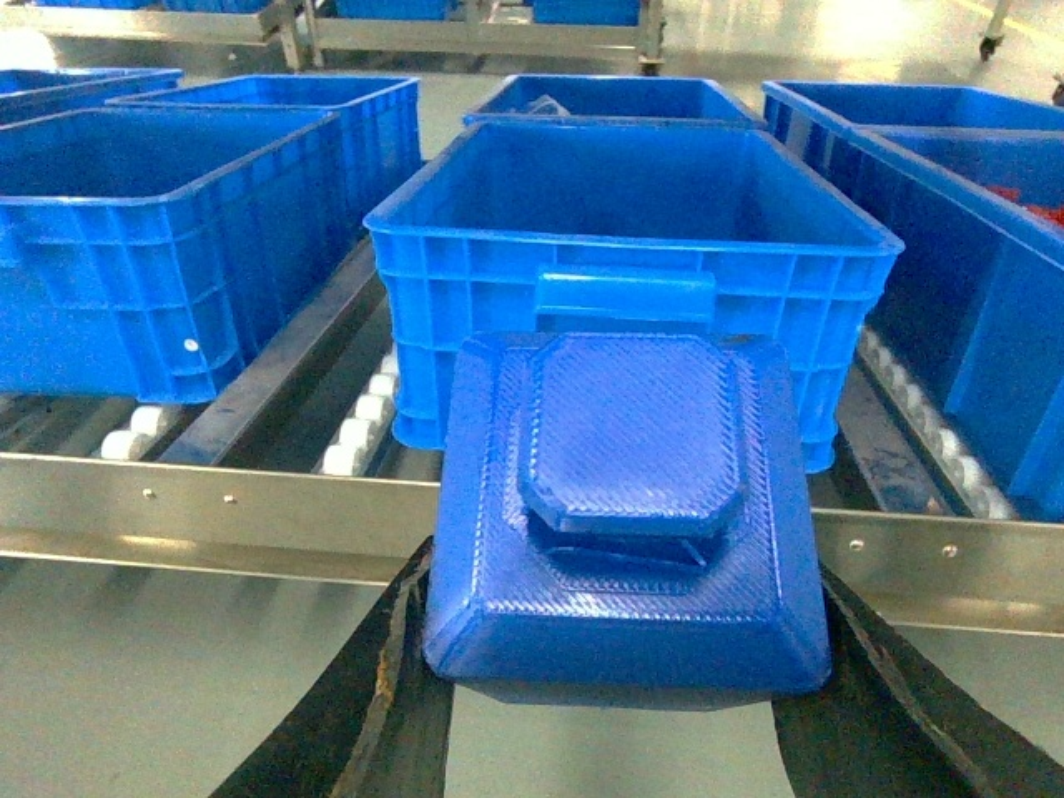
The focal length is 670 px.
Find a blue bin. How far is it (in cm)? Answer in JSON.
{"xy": [748, 225], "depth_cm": 71.5}
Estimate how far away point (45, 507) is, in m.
0.48
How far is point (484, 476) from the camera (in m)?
0.07
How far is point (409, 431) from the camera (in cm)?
48.9
